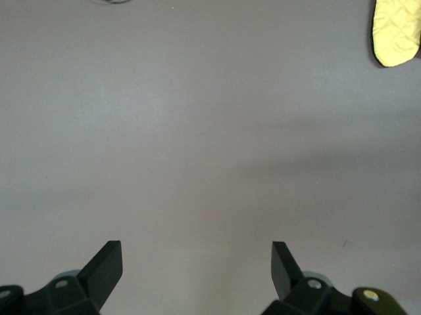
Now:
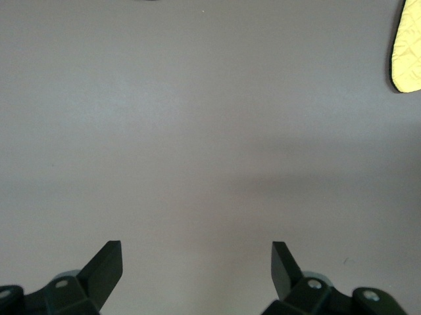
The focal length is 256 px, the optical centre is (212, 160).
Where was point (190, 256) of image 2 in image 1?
[189, 252]
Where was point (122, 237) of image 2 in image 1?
[123, 237]
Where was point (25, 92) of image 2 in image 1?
[11, 109]
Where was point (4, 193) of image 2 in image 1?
[6, 208]
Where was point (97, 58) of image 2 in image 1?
[74, 69]
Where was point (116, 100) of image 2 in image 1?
[98, 108]
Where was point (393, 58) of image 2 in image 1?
[374, 32]
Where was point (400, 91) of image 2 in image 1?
[384, 66]
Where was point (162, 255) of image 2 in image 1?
[162, 253]
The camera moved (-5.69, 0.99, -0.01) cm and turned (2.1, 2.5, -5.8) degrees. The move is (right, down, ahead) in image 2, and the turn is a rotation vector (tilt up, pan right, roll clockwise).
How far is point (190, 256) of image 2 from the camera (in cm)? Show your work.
Same point in image 1: (189, 252)
Lens distortion: small
With the camera's turn undone = (189, 252) rotated by (-2.1, -2.5, 5.8) degrees = (167, 260)
Disparity in x = 167 - 190 = -23 px
Pixels from centre = 167 - 212 = -45 px
Depth = (focal length * move right - pixels from centre * move ahead) / disparity = (256 * (-5.69) - (-45) * (-0.01)) / (-23) = (-1456.64 - 0.45) / (-23) = -1457.09 / (-23) = 63.4 cm
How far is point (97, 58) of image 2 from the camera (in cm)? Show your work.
Same point in image 1: (74, 69)
Lens distortion: small
With the camera's turn undone = (74, 69) rotated by (-2.1, -2.5, 5.8) degrees = (71, 63)
Disparity in x = 71 - 97 = -26 px
Pixels from centre = 71 - 212 = -141 px
Depth = (focal length * move right - pixels from centre * move ahead) / disparity = (256 * (-5.69) - (-141) * (-0.01)) / (-26) = (-1456.64 - 1.41) / (-26) = -1458.05 / (-26) = 56.1 cm
